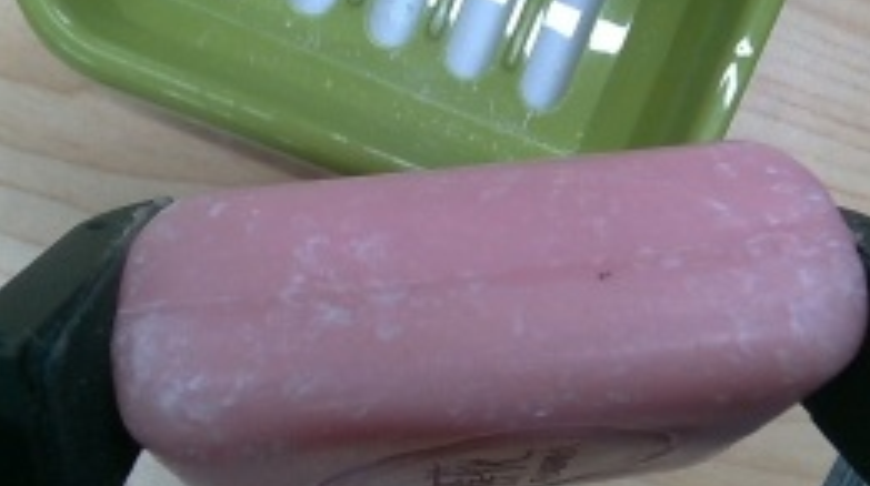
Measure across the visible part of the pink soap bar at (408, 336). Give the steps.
Physical span: about 7.2 cm
Endpoints: (119, 373), (863, 280)
Apparent span = sqrt((863 - 119)^2 + (373 - 280)^2) = 750 px
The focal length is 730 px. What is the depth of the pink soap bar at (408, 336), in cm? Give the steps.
Distance from the camera = focal length * physical span / apparent span = 730 * 7.2 / 750 = 7.0 cm
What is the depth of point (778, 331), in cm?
6.7
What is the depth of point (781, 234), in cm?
7.1
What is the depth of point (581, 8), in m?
0.154
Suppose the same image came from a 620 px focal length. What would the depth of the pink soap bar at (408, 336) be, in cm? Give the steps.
Distance from the camera = focal length * physical span / apparent span = 620 * 7.2 / 750 = 6.0 cm
